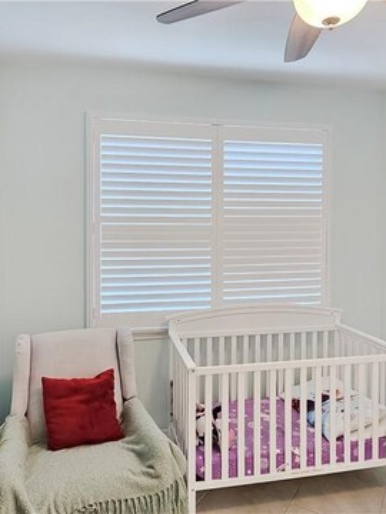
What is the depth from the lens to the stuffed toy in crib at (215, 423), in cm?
225.3
